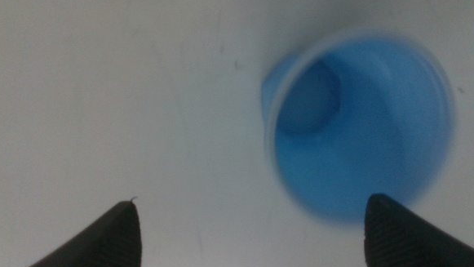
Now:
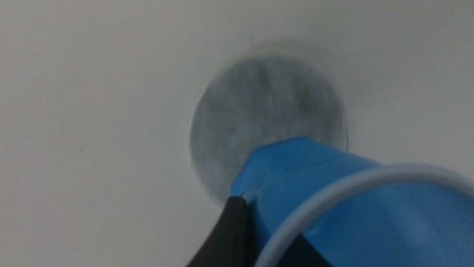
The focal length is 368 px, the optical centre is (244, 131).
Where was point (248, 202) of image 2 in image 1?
on the gripper
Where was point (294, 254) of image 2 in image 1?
on the gripper
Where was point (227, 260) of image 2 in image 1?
on the gripper
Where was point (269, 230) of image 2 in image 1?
on the gripper
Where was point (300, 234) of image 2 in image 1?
on the gripper
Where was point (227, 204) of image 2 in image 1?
on the gripper
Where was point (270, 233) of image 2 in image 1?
on the gripper
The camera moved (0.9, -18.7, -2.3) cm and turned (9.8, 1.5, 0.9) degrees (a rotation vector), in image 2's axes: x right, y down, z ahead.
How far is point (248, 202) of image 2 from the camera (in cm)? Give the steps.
Match in image 1: it moves with the camera, so can't triangulate
Depth ~ 11.1 cm
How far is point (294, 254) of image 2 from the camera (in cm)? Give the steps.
Match in image 1: it moves with the camera, so can't triangulate
Depth ~ 8.1 cm
